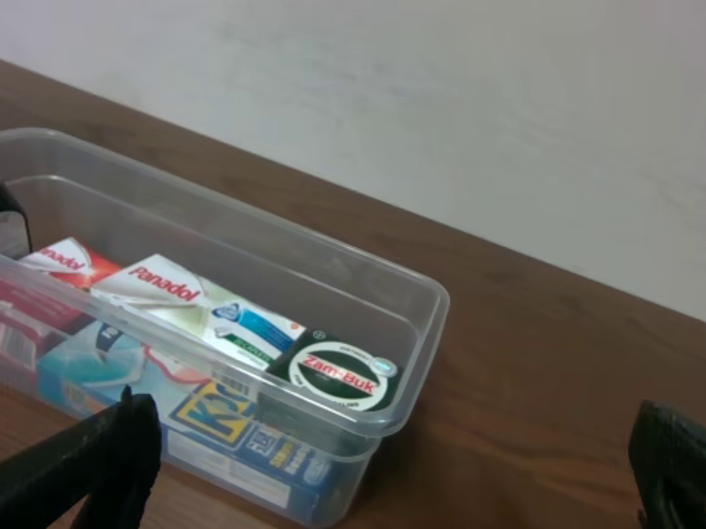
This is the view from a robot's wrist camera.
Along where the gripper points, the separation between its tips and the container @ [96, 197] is 0.266 m.
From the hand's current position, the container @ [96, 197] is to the left.
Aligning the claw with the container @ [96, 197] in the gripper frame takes 0.223 m to the left and 0.031 m down.
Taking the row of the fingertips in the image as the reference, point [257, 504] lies below it.
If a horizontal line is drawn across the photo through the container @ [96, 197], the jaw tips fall below it.
